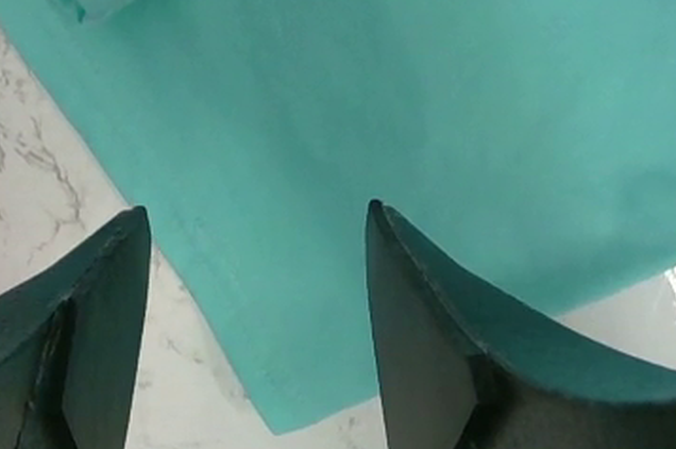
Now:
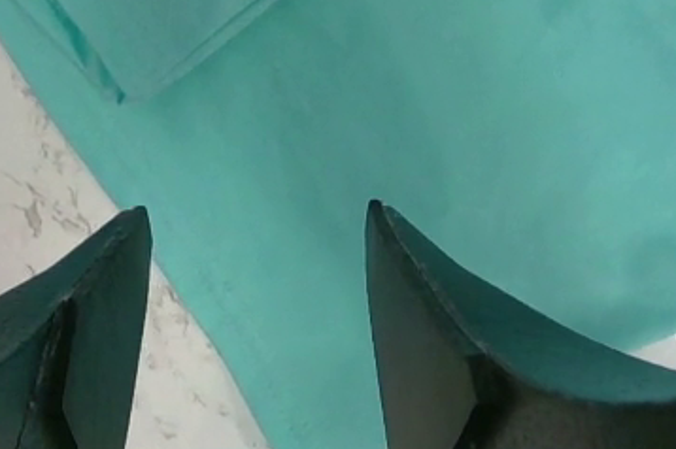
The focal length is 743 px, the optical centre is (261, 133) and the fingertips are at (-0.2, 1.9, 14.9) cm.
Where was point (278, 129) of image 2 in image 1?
[247, 50]
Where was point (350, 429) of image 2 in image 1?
[329, 375]
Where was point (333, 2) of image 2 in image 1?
out of view
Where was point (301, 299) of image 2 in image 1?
[276, 236]
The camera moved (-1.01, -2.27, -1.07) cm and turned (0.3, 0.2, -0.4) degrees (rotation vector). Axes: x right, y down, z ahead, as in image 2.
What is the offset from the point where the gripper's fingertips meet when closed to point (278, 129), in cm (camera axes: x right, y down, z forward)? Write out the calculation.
In image 1: (247, 50)
Lens distortion: small
Corrected for the turn = (247, 50) rotated by (-0.3, -0.2, 0.4) degrees = (245, 54)
Shift in y = 54 - 129 = -75 px
Pixels from centre = 54 - 133 = -79 px
Depth = (focal length × move down - pixels from centre × move ahead) / shift = (743 × (-2.27) - (-79) × (-1.07)) / (-75) = (-1686.61 - 84.53) / (-75) = -1771.14 / (-75) = 23.6 cm
Right of the camera = (x - centre x) × depth / focal length = (278 - 261) × 23.6 / 743 = 0.5 cm
Down from the camera = (y - centre y) × depth / focal length = (129 - 133) × 23.6 / 743 = -0.1 cm
From the fingertips = (right, down, depth) - fingertips = (0.5, -0.1, 23.6) - (-0.2, 1.9, 14.9) = (0.7, -2.0, 8.7) cm
If I closed now, would that point be between the fingertips? no
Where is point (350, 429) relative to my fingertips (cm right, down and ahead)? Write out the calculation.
In image 1: (329, 375)
Lens distortion: small
Corrected for the turn = (329, 375) rotated by (-0.3, -0.2, 0.4) degrees = (325, 380)
Shift in y = 380 - 429 = -49 px
Pixels from centre = 380 - 133 = 247 px
Depth = (focal length × move down - pixels from centre × move ahead) / shift = (743 × (-2.27) - 247 × (-1.07)) / (-49) = (-1686.61 - (-264.29)) / (-49) = -1422.32 / (-49) = 29.0 cm
Right of the camera = (x - centre x) × depth / focal length = (350 - 261) × 29.0 / 743 = 3.5 cm
Down from the camera = (y - centre y) × depth / focal length = (429 - 133) × 29.0 / 743 = 11.6 cm
From the fingertips = (right, down, depth) - fingertips = (3.5, 11.6, 29.0) - (-0.2, 1.9, 14.9) = (3.7, 9.7, 14.1) cm
If I closed now, would that point be between the fingertips? no
